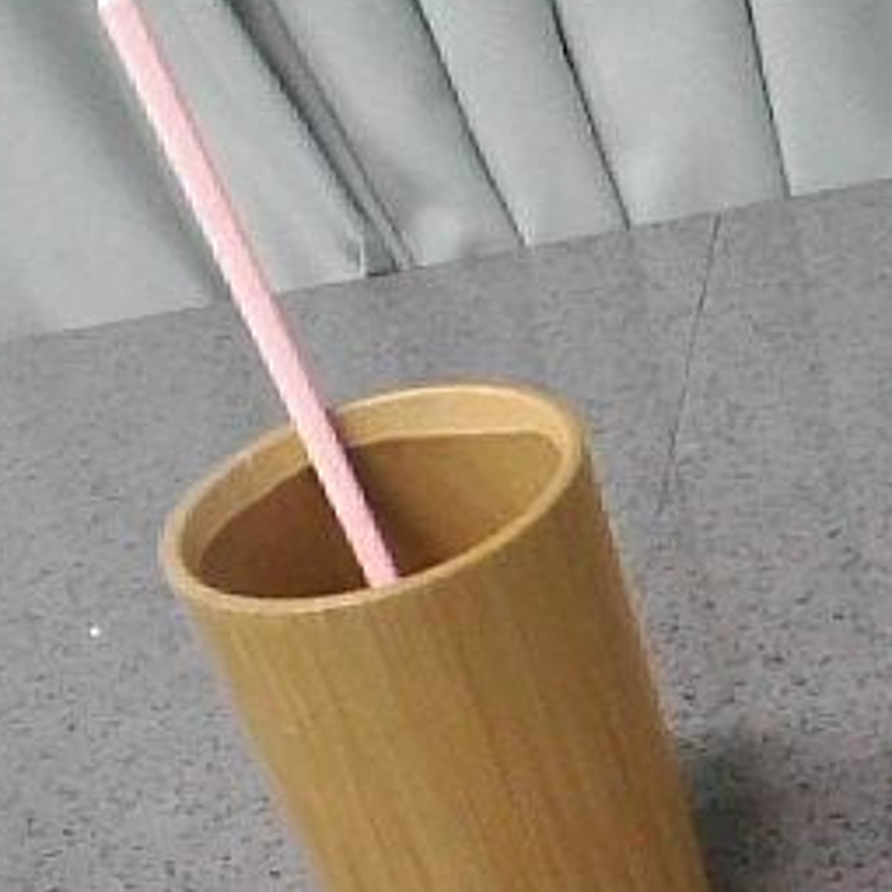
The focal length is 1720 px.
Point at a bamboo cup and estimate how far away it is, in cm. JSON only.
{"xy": [456, 718], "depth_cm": 30.8}
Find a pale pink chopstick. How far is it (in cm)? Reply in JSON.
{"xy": [124, 19], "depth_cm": 32.2}
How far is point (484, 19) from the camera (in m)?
0.70
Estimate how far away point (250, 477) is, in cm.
34.6
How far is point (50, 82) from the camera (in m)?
0.74
